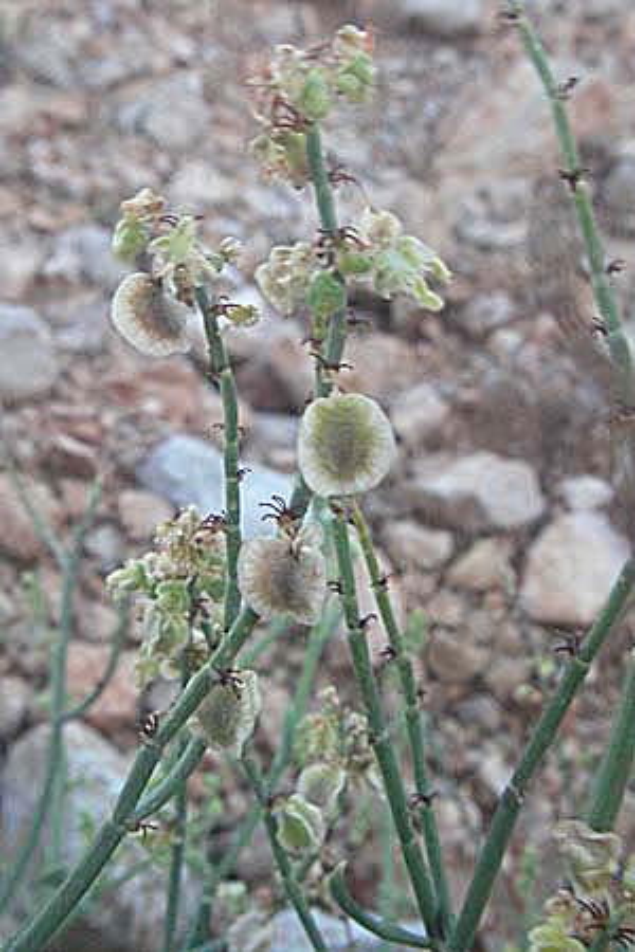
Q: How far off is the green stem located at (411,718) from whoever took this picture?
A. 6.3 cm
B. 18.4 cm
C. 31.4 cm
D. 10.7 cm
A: C.
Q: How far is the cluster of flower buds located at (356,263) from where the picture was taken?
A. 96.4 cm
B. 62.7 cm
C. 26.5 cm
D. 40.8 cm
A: C.
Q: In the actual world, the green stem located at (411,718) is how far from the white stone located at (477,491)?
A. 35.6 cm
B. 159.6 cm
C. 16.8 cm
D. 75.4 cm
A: A.
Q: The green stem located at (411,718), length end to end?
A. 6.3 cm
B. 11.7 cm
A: A.
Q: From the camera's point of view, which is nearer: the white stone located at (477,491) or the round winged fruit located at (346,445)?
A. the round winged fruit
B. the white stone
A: A.
